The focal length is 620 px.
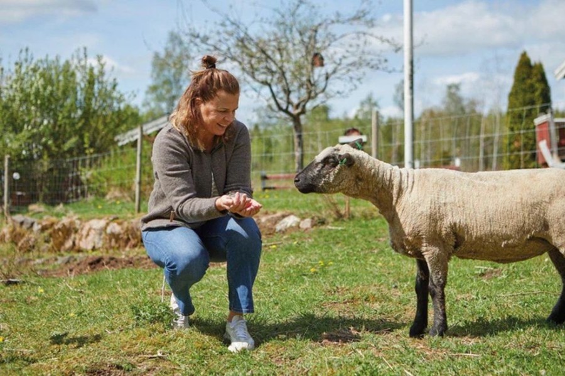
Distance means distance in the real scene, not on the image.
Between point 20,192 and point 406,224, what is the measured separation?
17.1 m

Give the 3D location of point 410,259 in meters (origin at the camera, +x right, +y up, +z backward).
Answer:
(1.51, -0.85, -7.38)

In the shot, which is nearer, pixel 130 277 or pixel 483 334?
pixel 483 334

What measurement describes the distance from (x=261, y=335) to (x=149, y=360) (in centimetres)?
92

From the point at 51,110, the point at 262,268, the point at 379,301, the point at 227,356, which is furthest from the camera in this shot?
the point at 51,110

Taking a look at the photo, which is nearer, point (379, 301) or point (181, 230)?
point (181, 230)

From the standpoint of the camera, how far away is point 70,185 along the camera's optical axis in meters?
20.0

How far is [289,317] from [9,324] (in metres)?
2.36

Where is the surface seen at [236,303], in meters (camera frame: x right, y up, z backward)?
(-0.33, -0.83, -4.48)

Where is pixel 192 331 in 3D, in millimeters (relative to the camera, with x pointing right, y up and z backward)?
(-678, -1077, -4699)

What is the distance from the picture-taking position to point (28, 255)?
37.2 ft

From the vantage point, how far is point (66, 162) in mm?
20219

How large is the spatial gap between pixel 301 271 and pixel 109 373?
3.41 meters

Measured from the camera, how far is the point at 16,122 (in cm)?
2283

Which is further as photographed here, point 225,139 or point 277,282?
point 277,282

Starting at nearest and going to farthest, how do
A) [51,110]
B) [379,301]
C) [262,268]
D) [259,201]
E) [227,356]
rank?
[227,356] < [379,301] < [262,268] < [259,201] < [51,110]

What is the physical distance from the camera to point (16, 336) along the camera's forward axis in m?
4.86

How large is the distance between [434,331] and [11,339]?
3184 millimetres

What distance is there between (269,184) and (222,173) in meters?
13.4

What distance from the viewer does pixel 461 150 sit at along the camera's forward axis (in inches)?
1389

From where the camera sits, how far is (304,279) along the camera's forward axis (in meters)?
6.67

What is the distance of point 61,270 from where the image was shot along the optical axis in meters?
8.99

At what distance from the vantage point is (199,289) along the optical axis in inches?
256
